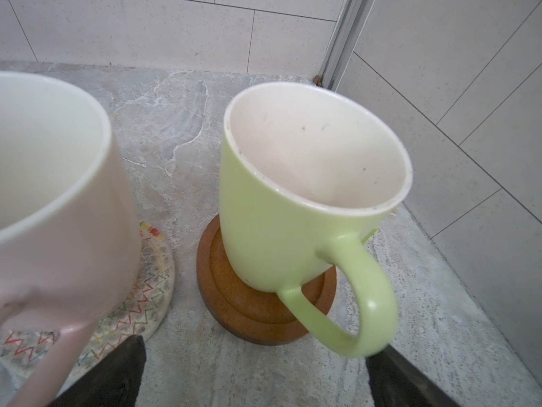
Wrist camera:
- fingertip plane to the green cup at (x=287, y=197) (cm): 0.7
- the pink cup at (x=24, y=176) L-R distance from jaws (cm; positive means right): -10.9
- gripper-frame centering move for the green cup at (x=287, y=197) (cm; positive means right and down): (1.1, -5.9)
